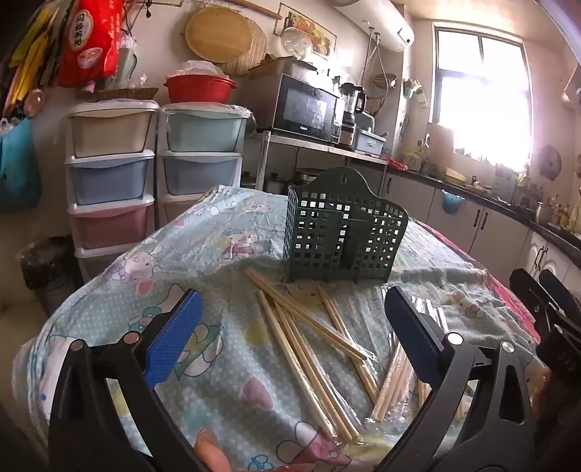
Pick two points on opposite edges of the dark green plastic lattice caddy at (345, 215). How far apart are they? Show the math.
True size ≈ 17.4 cm
Edges: (345, 279), (346, 167)
Apparent size = sqrt((346 - 345)^2 + (279 - 167)^2) = 112 px
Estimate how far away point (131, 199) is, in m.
0.622
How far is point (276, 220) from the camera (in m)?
0.529
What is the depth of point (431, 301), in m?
0.289
